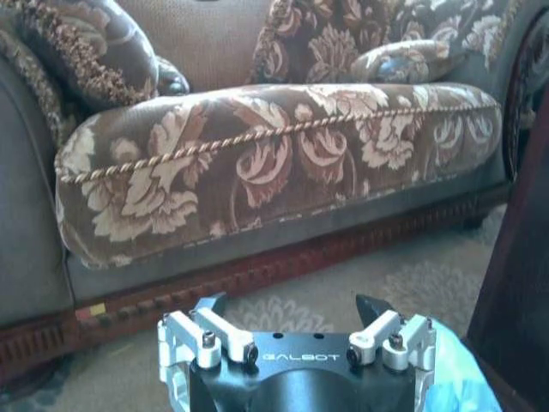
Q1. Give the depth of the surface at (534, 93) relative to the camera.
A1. 109.0 cm

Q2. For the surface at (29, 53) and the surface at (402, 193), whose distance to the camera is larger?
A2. the surface at (402, 193)

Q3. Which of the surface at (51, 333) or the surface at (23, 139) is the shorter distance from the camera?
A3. the surface at (23, 139)

